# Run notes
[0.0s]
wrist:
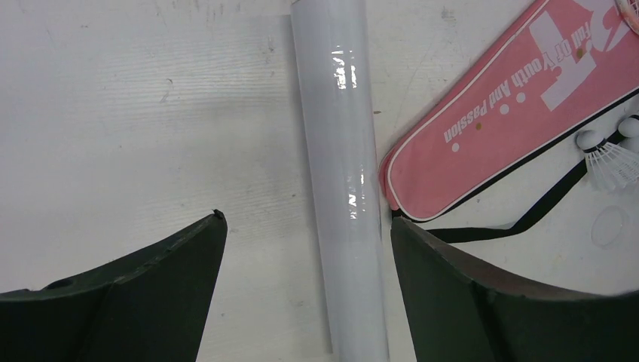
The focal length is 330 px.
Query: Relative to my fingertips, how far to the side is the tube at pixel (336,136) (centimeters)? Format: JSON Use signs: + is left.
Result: {"left_cm": -2.1}
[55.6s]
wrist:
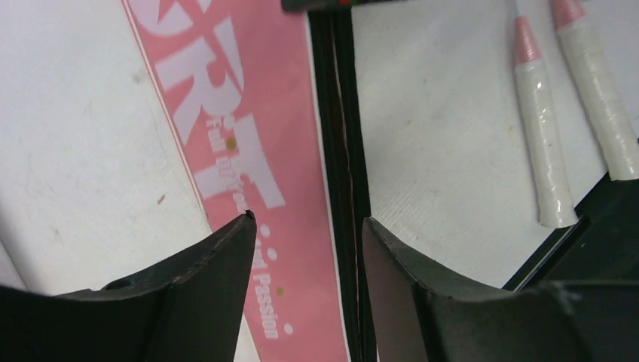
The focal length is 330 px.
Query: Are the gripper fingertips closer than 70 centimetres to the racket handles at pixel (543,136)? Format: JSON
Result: {"value": true}
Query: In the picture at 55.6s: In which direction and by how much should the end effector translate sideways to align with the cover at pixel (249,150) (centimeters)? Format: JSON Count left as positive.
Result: {"left_cm": 6.7}
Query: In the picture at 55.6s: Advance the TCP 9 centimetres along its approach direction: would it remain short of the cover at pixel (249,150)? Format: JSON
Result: {"value": true}
